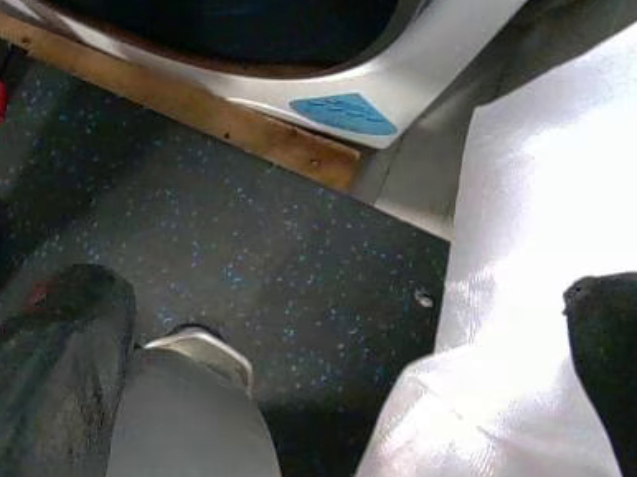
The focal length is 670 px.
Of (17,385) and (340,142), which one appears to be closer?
(17,385)

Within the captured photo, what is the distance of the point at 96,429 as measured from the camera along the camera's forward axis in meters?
0.075

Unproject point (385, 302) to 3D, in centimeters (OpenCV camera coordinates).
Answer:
(6.3, 6.3, 65.6)

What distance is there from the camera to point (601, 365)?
9.9 cm

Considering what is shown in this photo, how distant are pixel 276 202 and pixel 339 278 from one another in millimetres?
96

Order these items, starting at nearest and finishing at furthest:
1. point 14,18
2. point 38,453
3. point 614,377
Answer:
point 38,453 → point 614,377 → point 14,18

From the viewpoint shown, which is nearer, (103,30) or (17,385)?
(17,385)

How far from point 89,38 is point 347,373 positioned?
17.19 inches

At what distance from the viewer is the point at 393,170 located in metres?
0.859

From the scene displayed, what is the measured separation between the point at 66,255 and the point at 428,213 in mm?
448

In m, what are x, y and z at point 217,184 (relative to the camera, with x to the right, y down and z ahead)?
(-0.100, -0.053, 0.651)

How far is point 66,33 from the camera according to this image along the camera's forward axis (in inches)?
28.42

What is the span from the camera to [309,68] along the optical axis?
0.539 meters

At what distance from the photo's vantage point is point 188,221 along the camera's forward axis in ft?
2.113

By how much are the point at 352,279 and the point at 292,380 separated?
11.3cm

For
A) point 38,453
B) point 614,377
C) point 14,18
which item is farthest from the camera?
point 14,18

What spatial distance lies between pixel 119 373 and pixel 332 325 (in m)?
0.569

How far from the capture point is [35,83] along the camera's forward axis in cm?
64.7

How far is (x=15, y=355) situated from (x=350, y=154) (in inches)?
26.90

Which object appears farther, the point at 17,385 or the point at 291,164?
the point at 291,164

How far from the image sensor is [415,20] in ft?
1.434

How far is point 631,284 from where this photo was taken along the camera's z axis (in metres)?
0.094

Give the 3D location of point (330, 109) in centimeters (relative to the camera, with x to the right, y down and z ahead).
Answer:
(1.0, -11.9, 63.1)
